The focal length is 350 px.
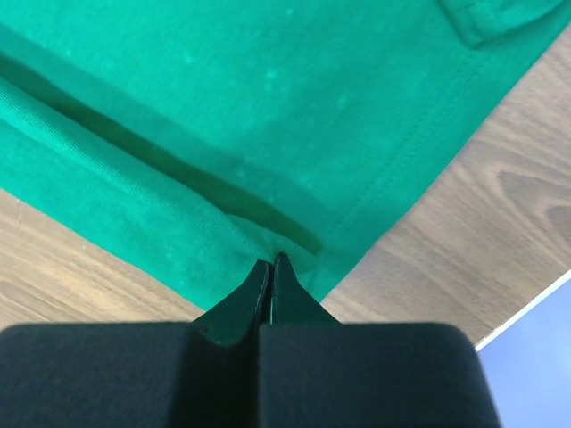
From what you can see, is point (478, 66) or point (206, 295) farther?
point (206, 295)

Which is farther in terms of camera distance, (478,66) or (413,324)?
(478,66)

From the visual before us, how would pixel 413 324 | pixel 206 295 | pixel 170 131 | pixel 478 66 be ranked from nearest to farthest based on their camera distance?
pixel 413 324 < pixel 478 66 < pixel 170 131 < pixel 206 295

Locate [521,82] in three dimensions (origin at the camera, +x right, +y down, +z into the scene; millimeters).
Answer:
(91, -52, 136)

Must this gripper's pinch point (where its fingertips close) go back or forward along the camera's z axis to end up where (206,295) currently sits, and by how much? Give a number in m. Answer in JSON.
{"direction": "forward", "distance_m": 0.045}

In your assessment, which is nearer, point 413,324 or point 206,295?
point 413,324

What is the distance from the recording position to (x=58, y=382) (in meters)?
0.031

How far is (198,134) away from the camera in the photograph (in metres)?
0.161

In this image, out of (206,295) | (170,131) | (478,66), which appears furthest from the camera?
(206,295)

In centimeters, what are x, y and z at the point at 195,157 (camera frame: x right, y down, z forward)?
(-4.3, -2.8, 16.5)

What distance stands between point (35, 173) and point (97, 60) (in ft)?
0.232

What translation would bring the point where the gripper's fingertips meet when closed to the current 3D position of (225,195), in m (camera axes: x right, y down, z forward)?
(-0.025, -0.029, 0.021)

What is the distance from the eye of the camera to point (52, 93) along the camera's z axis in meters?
0.161

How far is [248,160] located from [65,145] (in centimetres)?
8.5

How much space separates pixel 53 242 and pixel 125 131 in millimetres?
87

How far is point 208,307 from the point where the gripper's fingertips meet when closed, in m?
0.069

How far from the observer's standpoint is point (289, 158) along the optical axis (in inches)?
6.29

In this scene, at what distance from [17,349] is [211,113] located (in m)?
0.137

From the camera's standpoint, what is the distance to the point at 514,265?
165mm

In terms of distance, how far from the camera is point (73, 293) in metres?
0.214

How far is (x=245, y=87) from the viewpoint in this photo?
15.0 centimetres

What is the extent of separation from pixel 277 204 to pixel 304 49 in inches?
2.70

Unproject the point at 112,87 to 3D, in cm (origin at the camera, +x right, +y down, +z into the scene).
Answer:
(-7.8, -5.8, 15.7)

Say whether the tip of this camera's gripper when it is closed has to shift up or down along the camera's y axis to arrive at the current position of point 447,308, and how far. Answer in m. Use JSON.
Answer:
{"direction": "down", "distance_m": 0.028}

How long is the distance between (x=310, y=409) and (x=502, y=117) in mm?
152

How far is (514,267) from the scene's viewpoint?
165 millimetres

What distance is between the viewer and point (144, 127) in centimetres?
16.2
